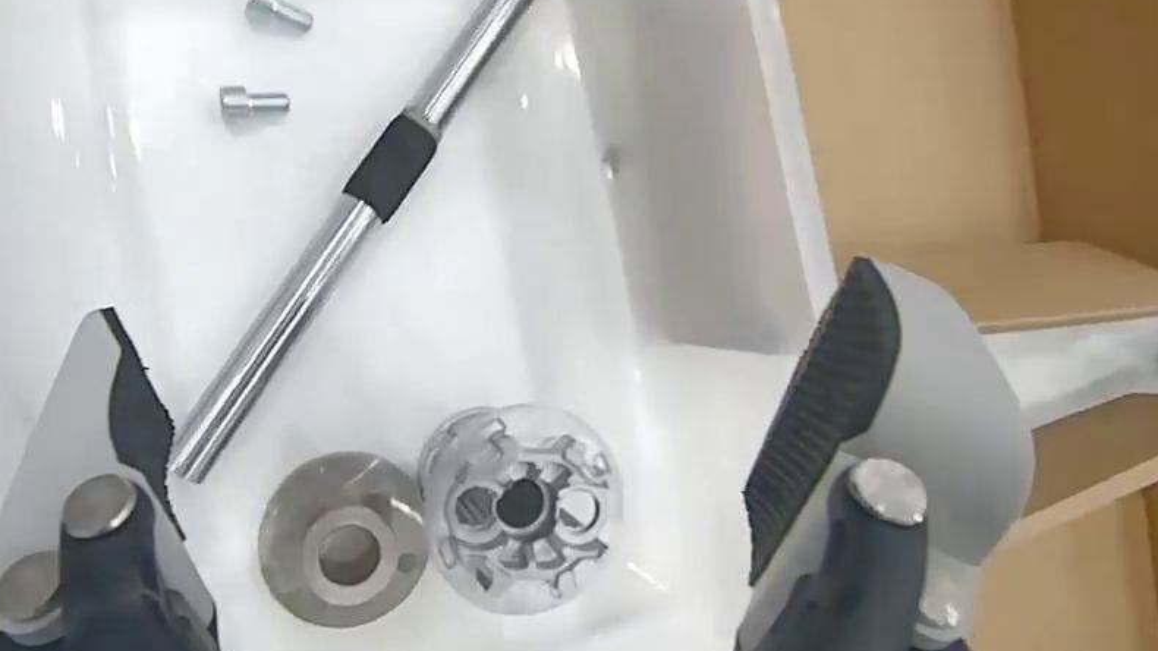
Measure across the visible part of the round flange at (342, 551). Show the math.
Physical size ~ 5.5 cm
Edge pixels: (326, 454), (355, 625)
Size in the image = sqrt((355 - 326)**2 + (625 - 454)**2) = 173 px
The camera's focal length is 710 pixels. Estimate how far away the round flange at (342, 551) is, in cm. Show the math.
Depth = focal length * physical size / size in the image = 710 * 5.5 / 173 = 22.6 cm
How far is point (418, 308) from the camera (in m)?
0.253
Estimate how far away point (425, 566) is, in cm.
24.6
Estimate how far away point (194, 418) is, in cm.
22.7
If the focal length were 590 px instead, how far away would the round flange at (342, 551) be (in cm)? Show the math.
Depth = focal length * physical size / size in the image = 590 * 5.5 / 173 = 18.8 cm
